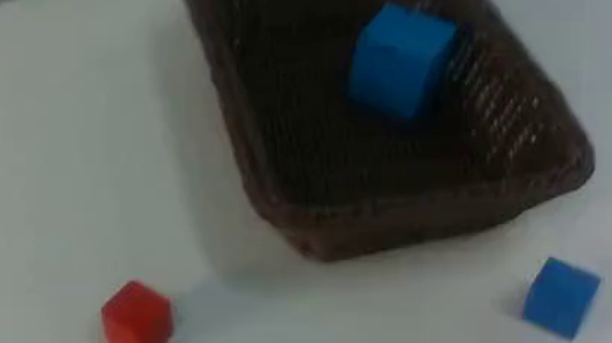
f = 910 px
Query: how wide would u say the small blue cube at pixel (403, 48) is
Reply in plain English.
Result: Edge to edge, the small blue cube at pixel (403, 48) spans 0.056 meters.
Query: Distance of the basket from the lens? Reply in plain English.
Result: The range from the camera to the basket is 0.576 meters.
